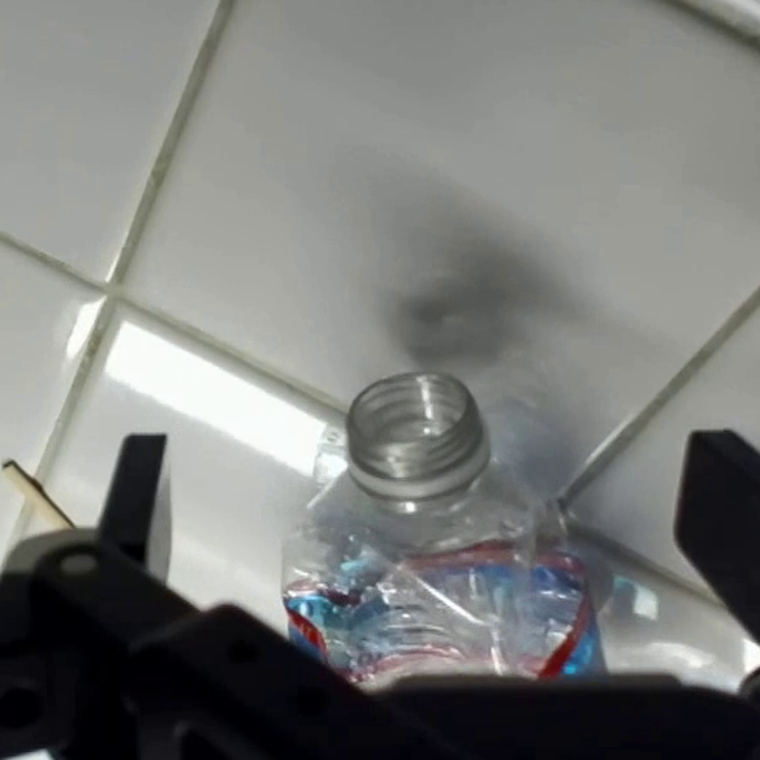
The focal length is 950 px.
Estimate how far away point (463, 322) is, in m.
0.191
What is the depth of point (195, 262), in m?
0.198
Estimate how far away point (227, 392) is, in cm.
21.6
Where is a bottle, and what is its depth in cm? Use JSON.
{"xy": [432, 570], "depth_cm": 18.7}
